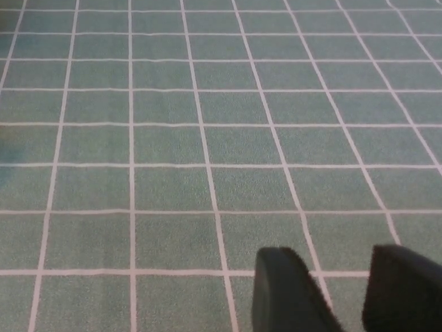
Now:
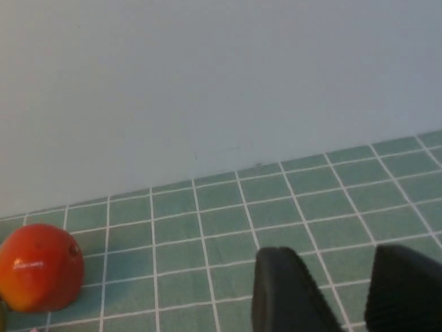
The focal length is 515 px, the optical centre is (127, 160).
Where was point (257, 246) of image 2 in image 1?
[185, 24]
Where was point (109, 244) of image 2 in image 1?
[27, 3]
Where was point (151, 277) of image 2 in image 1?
[68, 34]
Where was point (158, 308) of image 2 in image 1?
[72, 59]
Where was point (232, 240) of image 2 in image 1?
[160, 15]
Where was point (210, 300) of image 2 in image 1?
[127, 59]
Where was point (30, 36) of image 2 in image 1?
out of view
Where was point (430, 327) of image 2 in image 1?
on the gripper
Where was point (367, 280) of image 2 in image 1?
[285, 60]
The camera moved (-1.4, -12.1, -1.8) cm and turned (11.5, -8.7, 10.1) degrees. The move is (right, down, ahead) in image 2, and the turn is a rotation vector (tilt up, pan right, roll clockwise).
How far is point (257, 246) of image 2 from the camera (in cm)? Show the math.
In image 1: (185, 24)
Lens distortion: small
Without the rotation = (185, 24) rotated by (-11.5, 8.7, -10.1) degrees = (247, 113)
Shift in y = 113 − 246 = -133 px
Pixels from centre = 113 − 160 = -47 px
Depth = (focal length × move down − pixels from centre × move ahead) ÷ shift = (515 × (-12.1) − (-47) × (-1.8)) ÷ (-133) = (-6231.5 − 84.6) ÷ (-133) = -6316.1 ÷ (-133) = 47.5 cm
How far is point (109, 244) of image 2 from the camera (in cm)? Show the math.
In image 1: (27, 3)
Lens distortion: small
Without the rotation = (27, 3) rotated by (-11.5, 8.7, -10.1) degrees = (93, 124)
Shift in y = 124 − 244 = -120 px
Pixels from centre = 124 − 160 = -36 px
Depth = (focal length × move down − pixels from centre × move ahead) ÷ shift = (515 × (-12.1) − (-36) × (-1.8)) ÷ (-120) = (-6231.5 − 64.8) ÷ (-120) = -6296.3 ÷ (-120) = 52.5 cm
